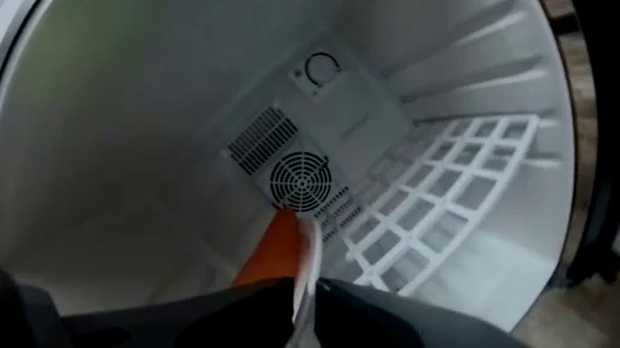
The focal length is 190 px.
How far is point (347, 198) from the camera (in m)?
0.244
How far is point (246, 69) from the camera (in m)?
0.195
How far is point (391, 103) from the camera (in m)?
0.235
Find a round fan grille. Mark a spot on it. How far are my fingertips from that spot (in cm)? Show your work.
Where the fingertips would meet: at (292, 269), depth ≈ 10.7 cm
Round fan grille: at (301, 181), depth ≈ 23.8 cm
Ahead = object depth − fingertip depth = 23.8 − 10.7 = 13.1 cm
Right of the fingertips ≈ 0.4 cm
Down from the fingertips ≈ -5.3 cm
Total distance = √(ahead² + right² + down²) = √(13.1² + 0.4² + (-5.3)²) = 14.1 cm
